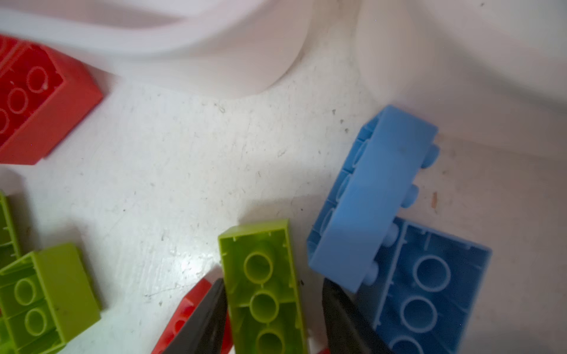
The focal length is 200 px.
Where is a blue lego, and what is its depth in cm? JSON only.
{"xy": [394, 148], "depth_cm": 7.3}
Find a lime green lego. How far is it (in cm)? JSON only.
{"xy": [48, 300], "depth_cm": 10.1}
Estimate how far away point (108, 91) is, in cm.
12.4
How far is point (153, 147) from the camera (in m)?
0.119
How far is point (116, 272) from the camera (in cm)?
12.2
